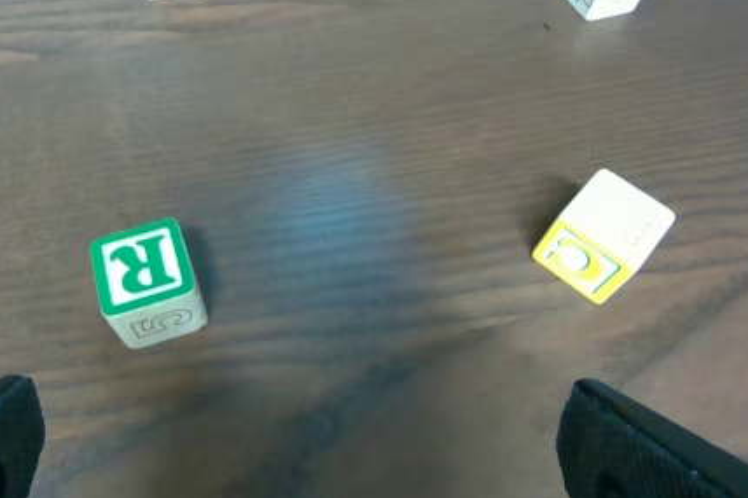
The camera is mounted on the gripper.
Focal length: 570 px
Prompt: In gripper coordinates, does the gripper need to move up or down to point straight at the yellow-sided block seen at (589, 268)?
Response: down

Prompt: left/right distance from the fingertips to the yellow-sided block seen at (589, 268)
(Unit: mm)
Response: right 103

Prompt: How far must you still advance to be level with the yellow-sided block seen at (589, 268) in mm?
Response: 98

